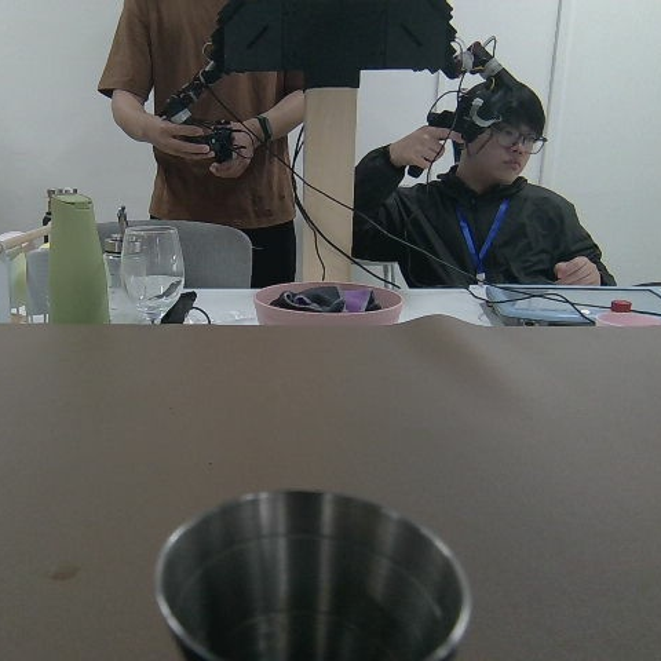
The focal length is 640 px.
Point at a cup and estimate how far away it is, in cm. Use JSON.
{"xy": [335, 609], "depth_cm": 21.2}
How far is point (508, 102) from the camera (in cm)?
123.8
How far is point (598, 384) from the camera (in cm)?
50.4
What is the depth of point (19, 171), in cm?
254.5
